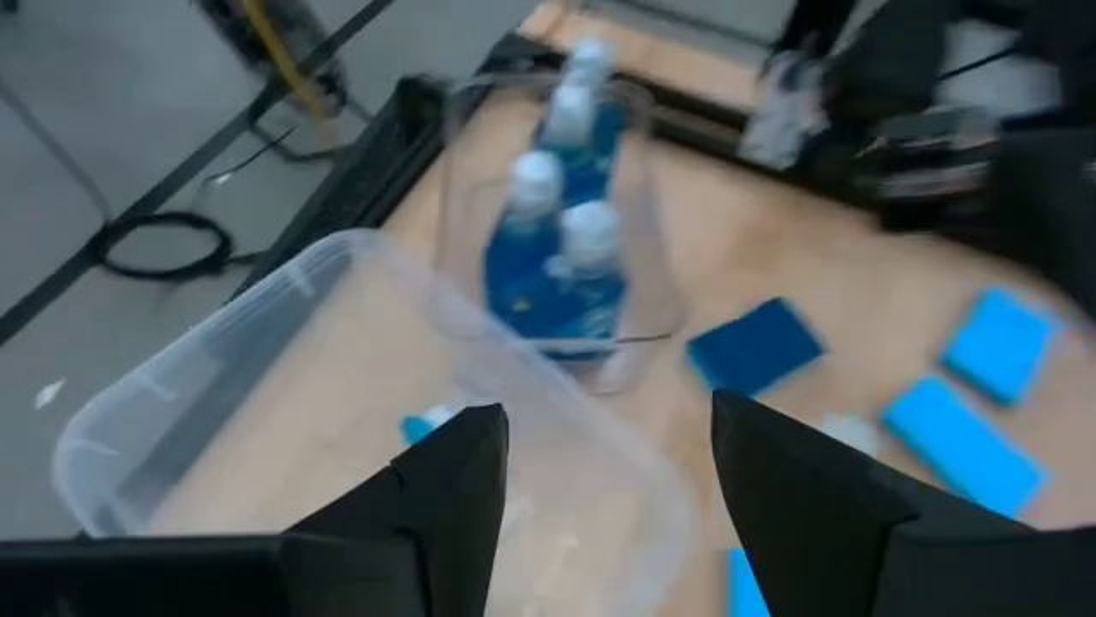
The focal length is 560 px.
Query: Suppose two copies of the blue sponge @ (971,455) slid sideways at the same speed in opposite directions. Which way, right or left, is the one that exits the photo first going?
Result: Right
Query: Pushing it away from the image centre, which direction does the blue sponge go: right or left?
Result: Right
